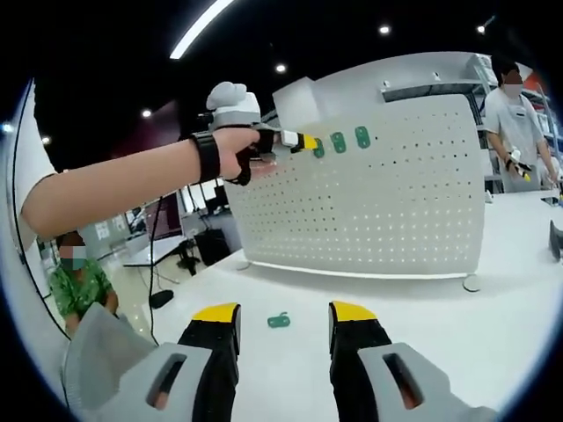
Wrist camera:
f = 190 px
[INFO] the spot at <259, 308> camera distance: 396 mm
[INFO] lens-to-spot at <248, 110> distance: 227 mm
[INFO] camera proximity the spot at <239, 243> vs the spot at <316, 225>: the spot at <316, 225>
